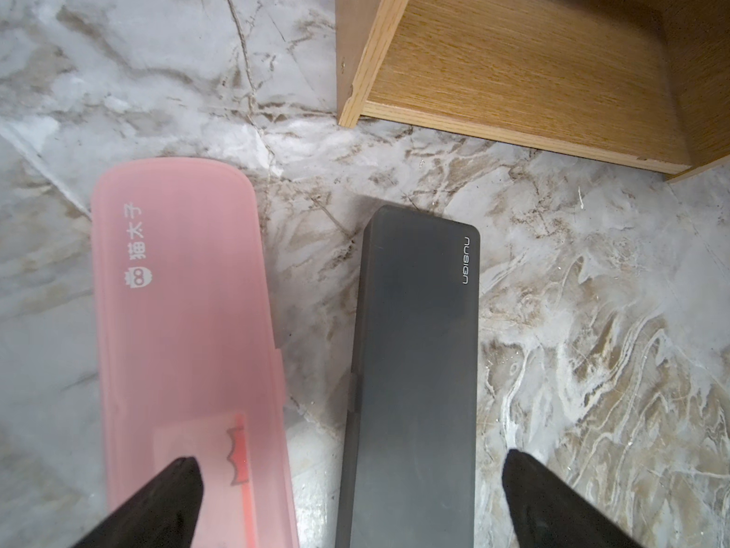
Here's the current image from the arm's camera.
> How far away from the viewer does the pink case near [186, 316] sit (cm)?
14.5 centimeters.
> Report the horizontal and vertical correction that brings the gripper in line with the pink case near [186, 316]. Answer in cm.
Left: 7.7 centimeters / up: 1.3 centimeters.
